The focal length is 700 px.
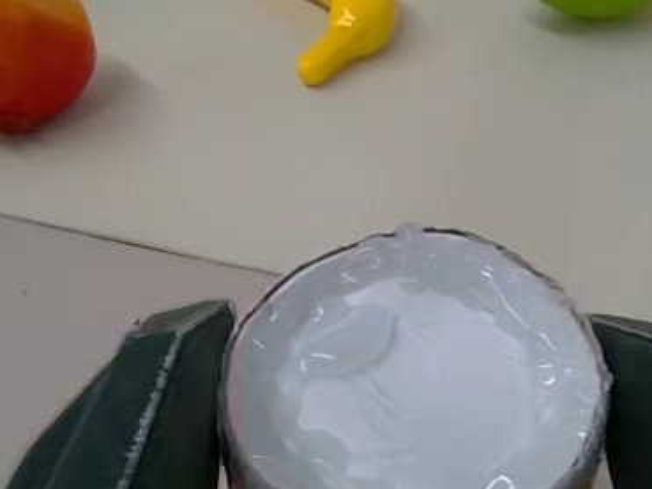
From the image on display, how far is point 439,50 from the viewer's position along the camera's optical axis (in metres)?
0.359

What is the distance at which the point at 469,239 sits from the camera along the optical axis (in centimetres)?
10.2

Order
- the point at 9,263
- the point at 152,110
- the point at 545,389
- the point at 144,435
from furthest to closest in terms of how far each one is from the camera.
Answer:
1. the point at 152,110
2. the point at 9,263
3. the point at 545,389
4. the point at 144,435

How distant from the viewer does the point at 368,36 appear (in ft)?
1.103

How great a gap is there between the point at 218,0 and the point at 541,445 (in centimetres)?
39.8

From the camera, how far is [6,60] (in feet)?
0.929

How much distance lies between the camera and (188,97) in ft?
1.108

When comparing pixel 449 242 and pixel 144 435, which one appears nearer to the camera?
pixel 144 435

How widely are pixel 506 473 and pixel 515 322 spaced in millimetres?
23

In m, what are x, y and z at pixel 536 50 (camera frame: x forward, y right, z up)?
(0.354, 0.106, 0.097)

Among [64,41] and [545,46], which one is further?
[545,46]

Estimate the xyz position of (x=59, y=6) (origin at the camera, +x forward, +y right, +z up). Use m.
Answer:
(0.293, -0.108, 0.096)

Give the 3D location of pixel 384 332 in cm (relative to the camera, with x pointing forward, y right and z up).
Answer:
(9.5, 0.8, -1.2)

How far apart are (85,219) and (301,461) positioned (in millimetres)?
212

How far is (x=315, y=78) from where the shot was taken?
13.01 inches

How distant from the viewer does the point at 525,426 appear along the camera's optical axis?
8.1cm

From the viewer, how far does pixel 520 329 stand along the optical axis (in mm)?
92

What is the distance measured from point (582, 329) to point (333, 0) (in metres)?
0.288

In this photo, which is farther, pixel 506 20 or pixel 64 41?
pixel 506 20

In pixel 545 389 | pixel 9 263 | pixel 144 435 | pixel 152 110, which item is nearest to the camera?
pixel 144 435

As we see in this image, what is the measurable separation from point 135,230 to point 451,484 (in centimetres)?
20.8

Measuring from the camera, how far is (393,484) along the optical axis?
0.078 m
